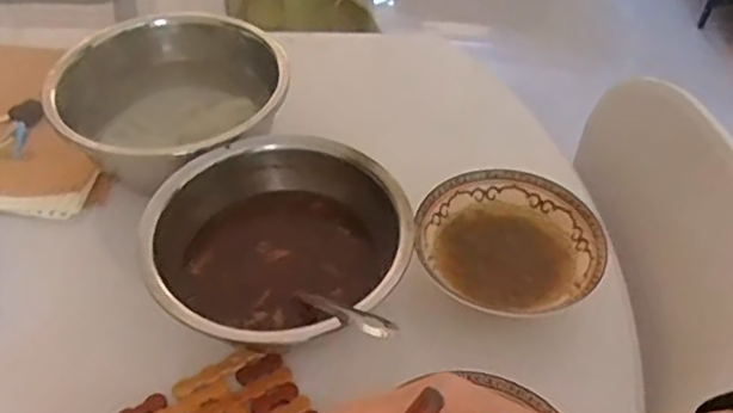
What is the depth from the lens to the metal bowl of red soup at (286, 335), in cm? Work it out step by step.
Edge pixels: (137, 235), (413, 235)
True size across the line of sight: about 25.0 cm
Size in pixels = 413 - 137 = 276 px
Focal length: about 680 px
Distance from the camera = focal length * true size / size in pixels = 680 * 25.0 / 276 = 61.6 cm
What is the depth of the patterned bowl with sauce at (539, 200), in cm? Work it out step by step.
Edge pixels: (415, 241), (608, 241)
True size across the line of sight: about 18.8 cm
Size in pixels = 608 - 415 = 193 px
Distance from the camera = focal length * true size / size in pixels = 680 * 18.8 / 193 = 66.2 cm
